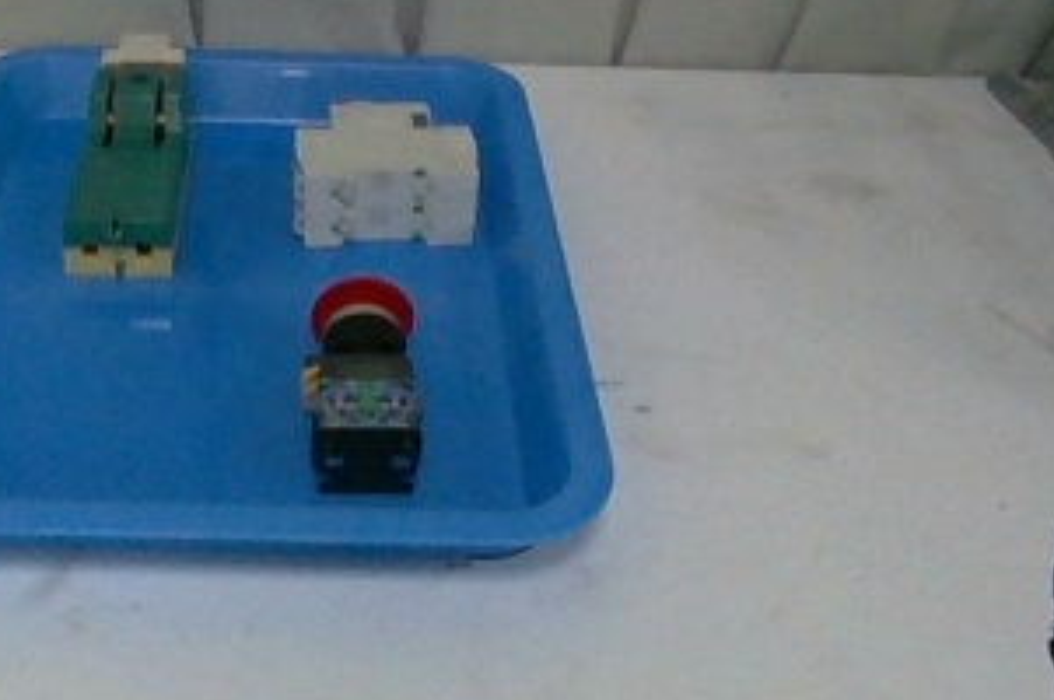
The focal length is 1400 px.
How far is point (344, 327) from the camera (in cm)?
48.7
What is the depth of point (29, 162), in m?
0.63
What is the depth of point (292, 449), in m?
0.48
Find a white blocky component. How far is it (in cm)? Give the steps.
Pixel: (386, 173)
Edges: (295, 175), (477, 175)
Apparent size = 477 − 295 = 182 px
Actual size ≈ 7.4 cm
Distance from the camera = focal length × actual size / apparent size = 1400 × 7.4 / 182 = 56.9 cm
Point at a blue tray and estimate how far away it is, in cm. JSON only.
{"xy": [57, 404], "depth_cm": 49.6}
